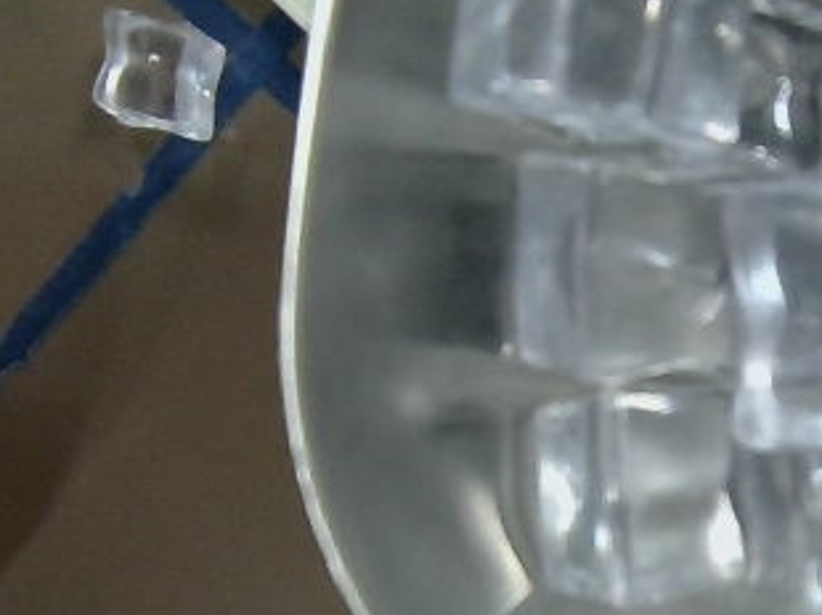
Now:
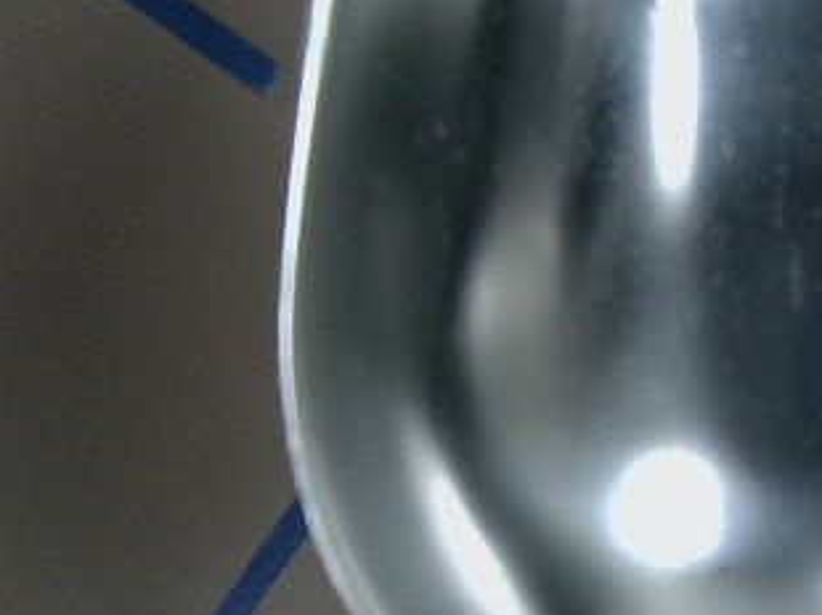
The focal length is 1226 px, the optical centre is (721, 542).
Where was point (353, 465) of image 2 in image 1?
moved
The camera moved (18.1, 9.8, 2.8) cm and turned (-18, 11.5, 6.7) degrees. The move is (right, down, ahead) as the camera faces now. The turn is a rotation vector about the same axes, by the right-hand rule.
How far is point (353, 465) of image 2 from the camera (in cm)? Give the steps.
Match in image 1: it moved, so can't triangulate
Estimated depth ≈ 10.3 cm
